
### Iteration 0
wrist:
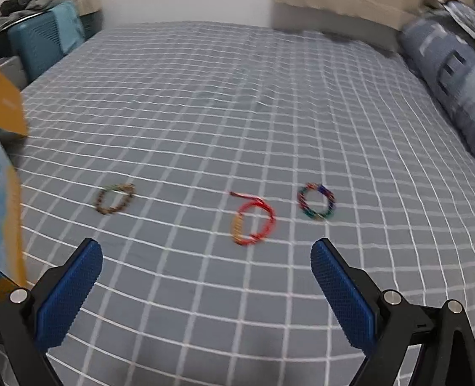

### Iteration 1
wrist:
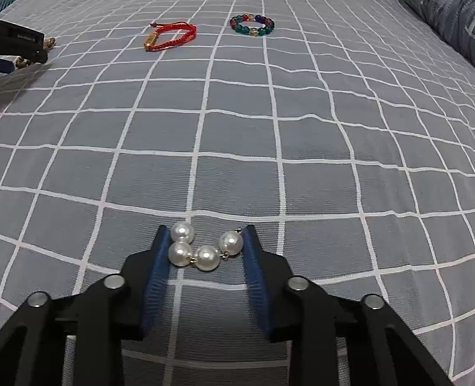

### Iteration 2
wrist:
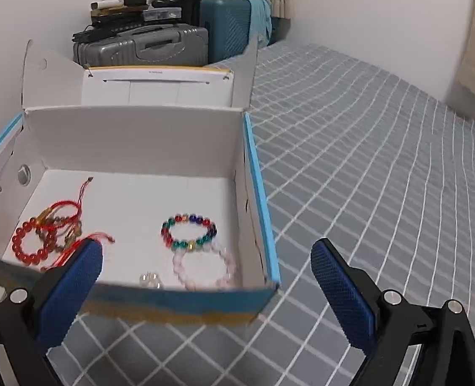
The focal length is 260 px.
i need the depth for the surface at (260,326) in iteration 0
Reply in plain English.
The z-distance from the camera to the surface at (260,326) in iteration 0 is 10 in.

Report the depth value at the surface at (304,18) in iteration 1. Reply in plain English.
The depth of the surface at (304,18) in iteration 1 is 13 in.

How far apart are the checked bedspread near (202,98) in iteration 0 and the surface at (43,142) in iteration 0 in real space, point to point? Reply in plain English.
Taking depth into account, the checked bedspread near (202,98) in iteration 0 and the surface at (43,142) in iteration 0 are 16 in apart.

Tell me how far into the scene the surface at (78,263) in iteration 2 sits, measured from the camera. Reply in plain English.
The estimated depth of the surface at (78,263) in iteration 2 from the camera is 3 in.

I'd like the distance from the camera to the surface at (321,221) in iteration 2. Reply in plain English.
The depth of the surface at (321,221) in iteration 2 is 15 in.

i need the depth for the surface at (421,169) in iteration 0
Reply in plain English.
The distance from the camera to the surface at (421,169) in iteration 0 is 18 in.

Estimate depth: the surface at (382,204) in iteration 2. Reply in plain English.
The camera is separated from the surface at (382,204) in iteration 2 by 17 in.

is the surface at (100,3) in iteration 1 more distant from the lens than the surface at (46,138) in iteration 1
Yes.

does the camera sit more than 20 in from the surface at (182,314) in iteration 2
No.

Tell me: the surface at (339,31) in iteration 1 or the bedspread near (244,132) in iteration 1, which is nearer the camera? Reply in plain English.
For the surface at (339,31) in iteration 1 versus the bedspread near (244,132) in iteration 1, closer to the camera is the bedspread near (244,132) in iteration 1.

